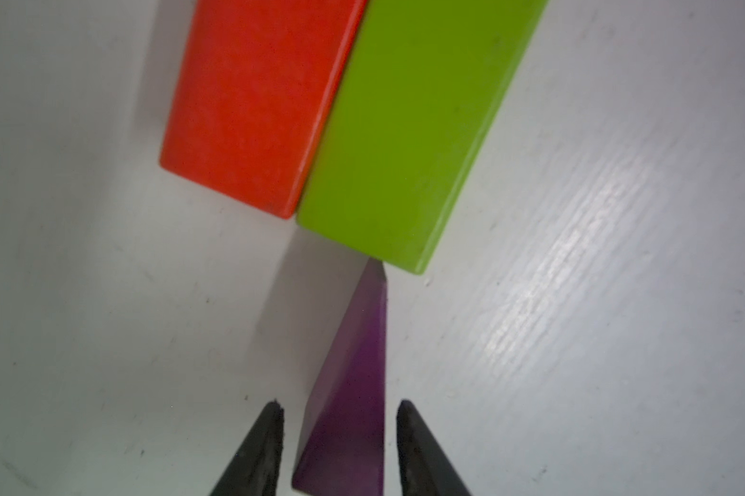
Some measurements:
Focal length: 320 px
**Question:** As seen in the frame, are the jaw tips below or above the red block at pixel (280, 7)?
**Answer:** In the frame, the jaw tips are below the red block at pixel (280, 7).

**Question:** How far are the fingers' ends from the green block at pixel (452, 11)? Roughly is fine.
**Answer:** It measures 4 inches.

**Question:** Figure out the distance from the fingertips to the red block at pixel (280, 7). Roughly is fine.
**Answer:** Close to 4 inches.

